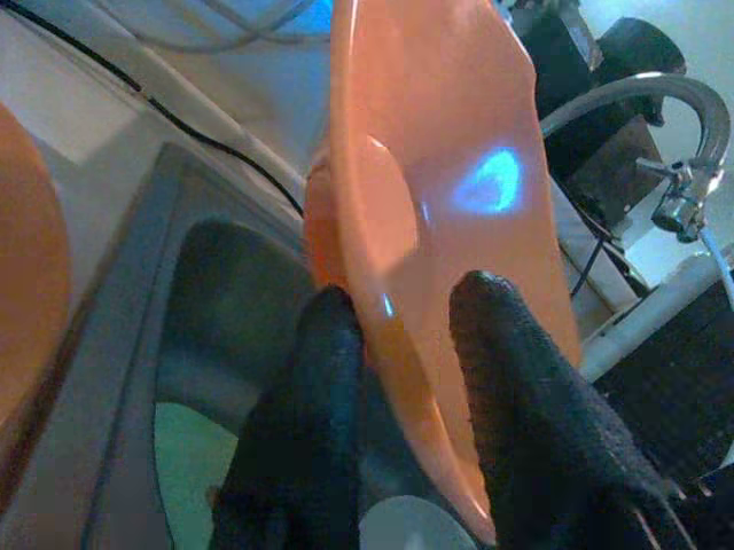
Operator: Tell me the distance between the surface at (140, 403) and the surface at (267, 235).
Robot: Approximately 24.7 centimeters.
Operator: As seen in the photo, which lies farther from the camera: the surface at (281, 251) or the surface at (427, 53)?
Robot: The surface at (281, 251).
Operator: distance from camera to the surface at (625, 270)?
Robot: Approximately 67.5 centimeters.
